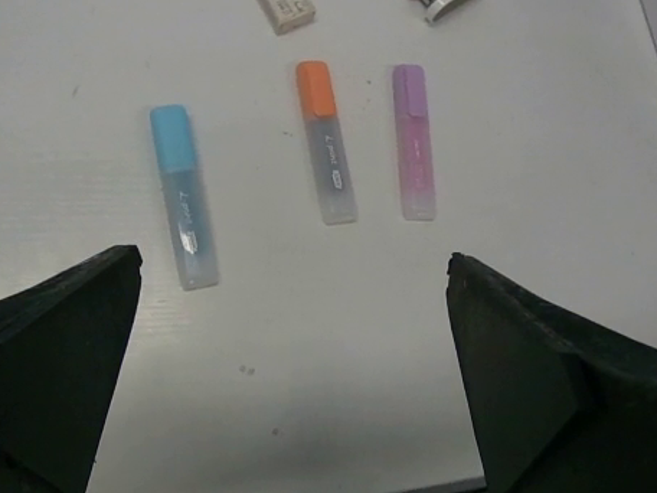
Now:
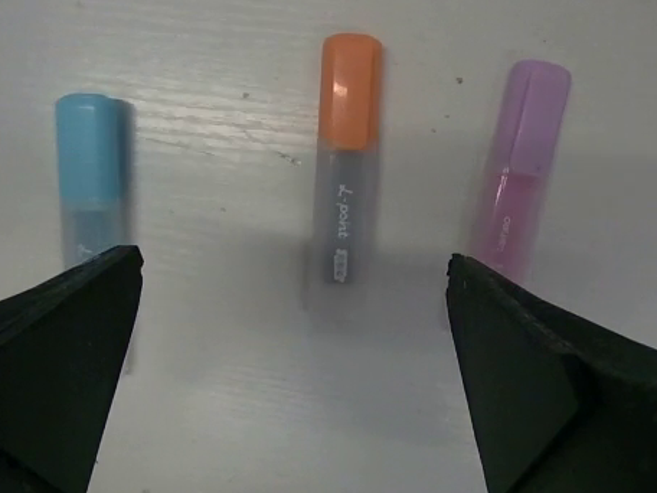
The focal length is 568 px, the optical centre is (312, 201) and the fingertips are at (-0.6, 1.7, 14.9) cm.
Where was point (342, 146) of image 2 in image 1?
[321, 114]
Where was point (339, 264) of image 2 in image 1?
[336, 179]
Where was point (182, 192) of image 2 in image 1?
[229, 159]
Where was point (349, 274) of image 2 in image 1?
[343, 184]
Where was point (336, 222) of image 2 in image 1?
[328, 156]
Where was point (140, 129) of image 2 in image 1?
[197, 125]
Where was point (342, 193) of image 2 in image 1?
[327, 140]
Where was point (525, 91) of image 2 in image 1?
[404, 78]
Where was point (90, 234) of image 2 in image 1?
[185, 184]
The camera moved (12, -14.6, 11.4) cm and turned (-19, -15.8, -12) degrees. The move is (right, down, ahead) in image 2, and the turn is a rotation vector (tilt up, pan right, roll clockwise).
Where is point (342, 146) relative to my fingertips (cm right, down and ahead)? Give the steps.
Same point in image 1: (321, 114)
Lens distortion: small
Corrected for the turn = (321, 114) rotated by (19, 15.8, 12) degrees = (538, -85)
Parallax in y = -85 − 146 = -231 px
Pixels from centre = -85 − 201 = -286 px
Depth = (focal length × move down − pixels from centre × move ahead) / parallax = (568 × (-14.6) − (-286) × 11.4) / (-231) = (-8292.8 − (-3260.4)) / (-231) = -5032.4 / (-231) = 21.8 cm
Right of the camera = (x − centre x) × depth / focal length = (342 − 312) × 21.8 / 568 = 1.2 cm
Down from the camera = (y − centre y) × depth / focal length = (146 − 201) × 21.8 / 568 = -2.1 cm
Offset = (right, down, depth) − fingertips = (1.2, -2.1, 21.8) − (-0.6, 1.7, 14.9) = (1.8, -3.8, 6.9) cm
Is that point where the fingertips would close? no
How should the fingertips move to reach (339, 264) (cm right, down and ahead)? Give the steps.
Same point in image 1: (336, 179)
Lens distortion: small
Corrected for the turn = (336, 179) rotated by (19, 15.8, 12) degrees = (533, -2)
Parallax in y = -2 − 264 = -266 px
Pixels from centre = -2 − 201 = -203 px
Depth = (focal length × move down − pixels from centre × move ahead) / parallax = (568 × (-14.6) − (-203) × 11.4) / (-266) = (-8292.8 − (-2314.2)) / (-266) = -5978.6 / (-266) = 22.5 cm
Right of the camera = (x − centre x) × depth / focal length = (339 − 312) × 22.5 / 568 = 1.1 cm
Down from the camera = (y − centre y) × depth / focal length = (264 − 201) × 22.5 / 568 = 2.5 cm
Offset = (right, down, depth) − fingertips = (1.1, 2.5, 22.5) − (-0.6, 1.7, 14.9) = (1.7, 0.8, 7.6) cm
Is that point where the fingertips would close? no
